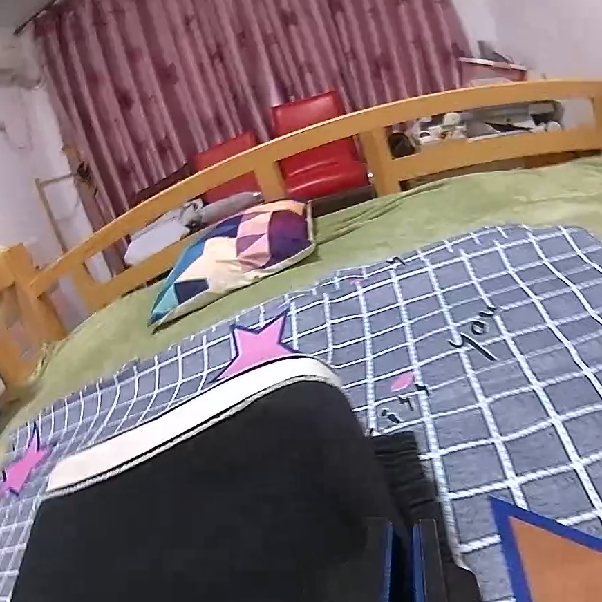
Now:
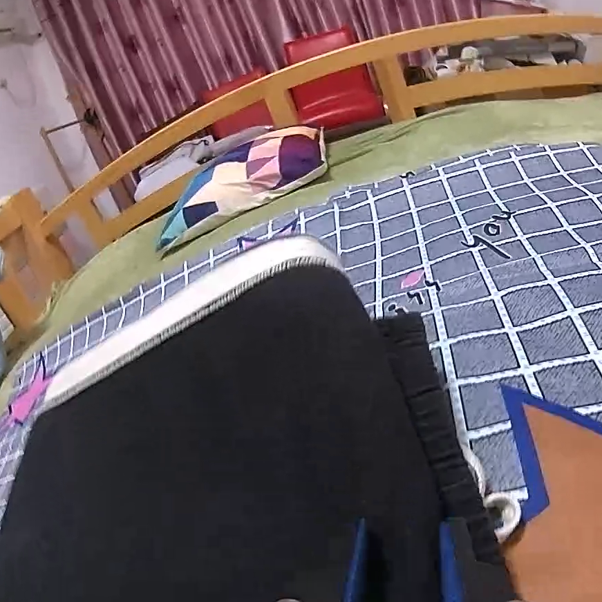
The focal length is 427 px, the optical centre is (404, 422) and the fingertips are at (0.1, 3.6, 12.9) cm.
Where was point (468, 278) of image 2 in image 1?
[457, 382]
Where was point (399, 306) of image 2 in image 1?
[390, 411]
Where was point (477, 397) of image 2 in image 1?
[468, 511]
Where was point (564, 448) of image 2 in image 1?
[547, 559]
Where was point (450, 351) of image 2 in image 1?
[441, 463]
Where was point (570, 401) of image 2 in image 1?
[553, 512]
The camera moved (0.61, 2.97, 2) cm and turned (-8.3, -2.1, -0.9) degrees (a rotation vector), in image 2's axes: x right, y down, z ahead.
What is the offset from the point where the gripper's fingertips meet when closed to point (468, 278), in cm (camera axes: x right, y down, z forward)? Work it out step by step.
Match in image 1: (457, 382)
Lens distortion: too large to triangulate
Estimated depth ≈ 30.7 cm
Right of the camera ≈ 4.9 cm
Down from the camera ≈ -10.9 cm
Offset = (right, down, depth) - fingertips = (4.9, -10.9, 30.7) - (0.1, 3.6, 12.9) = (4.8, -14.5, 17.8) cm
Between the fingers? no
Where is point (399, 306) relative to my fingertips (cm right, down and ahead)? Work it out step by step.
Match in image 1: (390, 411)
Lens distortion: too large to triangulate
Estimated depth ≈ 31.0 cm
Right of the camera ≈ -0.4 cm
Down from the camera ≈ -8.6 cm
Offset = (right, down, depth) - fingertips = (-0.4, -8.6, 31.0) - (0.1, 3.6, 12.9) = (-0.5, -12.2, 18.1) cm
Between the fingers? no
